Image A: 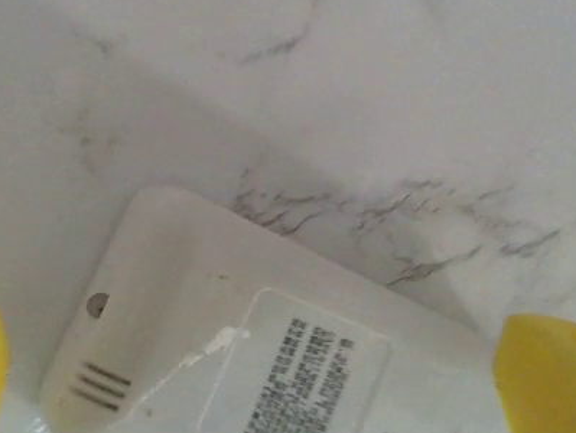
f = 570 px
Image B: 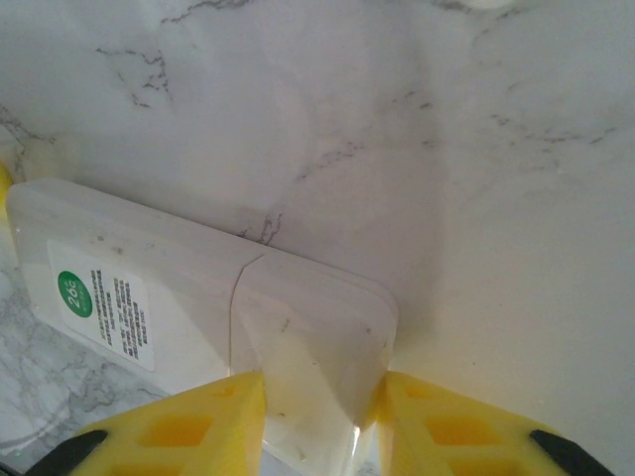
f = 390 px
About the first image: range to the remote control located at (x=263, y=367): 11.9 cm
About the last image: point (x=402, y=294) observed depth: 8.6 cm
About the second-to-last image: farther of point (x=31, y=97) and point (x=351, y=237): point (x=351, y=237)
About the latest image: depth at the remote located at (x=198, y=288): 9.1 cm
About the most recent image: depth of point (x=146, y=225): 10.4 cm
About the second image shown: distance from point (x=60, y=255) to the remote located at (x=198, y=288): 5.5 cm
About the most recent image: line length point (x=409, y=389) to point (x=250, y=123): 6.9 cm
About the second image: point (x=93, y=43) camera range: 10.8 cm
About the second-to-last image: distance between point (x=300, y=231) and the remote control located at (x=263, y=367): 3.5 cm
